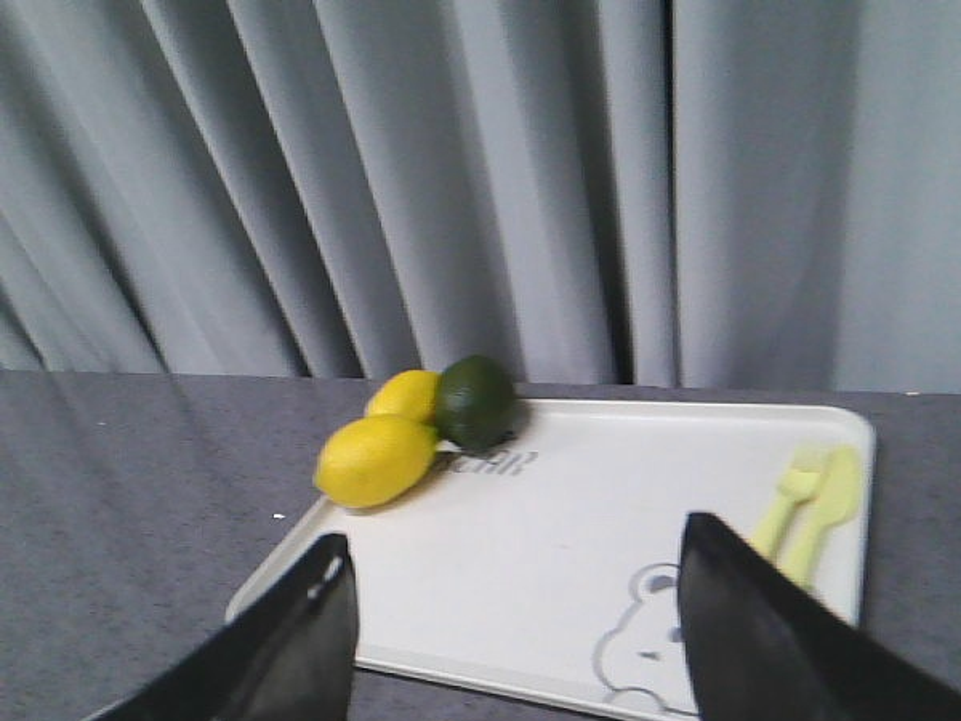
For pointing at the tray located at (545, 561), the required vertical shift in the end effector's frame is down.
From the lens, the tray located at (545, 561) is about 50.2 centimetres away.
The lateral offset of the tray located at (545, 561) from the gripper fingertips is 1.8 centimetres to the right.
